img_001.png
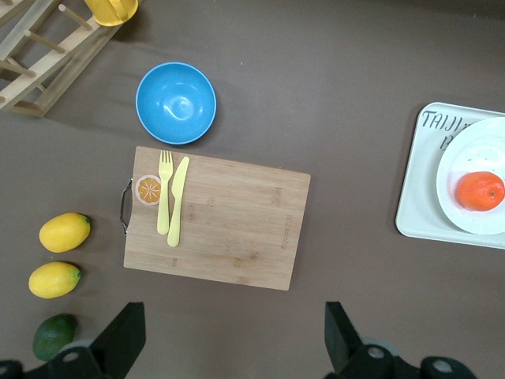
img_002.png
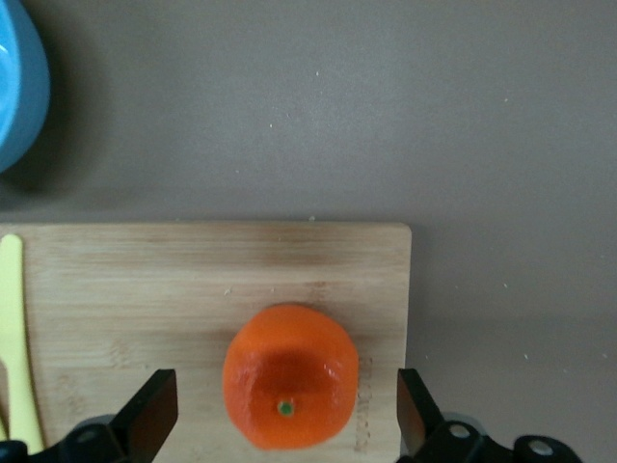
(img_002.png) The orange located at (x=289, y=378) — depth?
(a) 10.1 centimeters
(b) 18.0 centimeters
(b)
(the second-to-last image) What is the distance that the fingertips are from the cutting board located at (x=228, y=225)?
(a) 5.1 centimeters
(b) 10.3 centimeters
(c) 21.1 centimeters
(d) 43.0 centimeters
(d)
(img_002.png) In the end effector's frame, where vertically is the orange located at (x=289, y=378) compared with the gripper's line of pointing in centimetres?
0.8 centimeters down
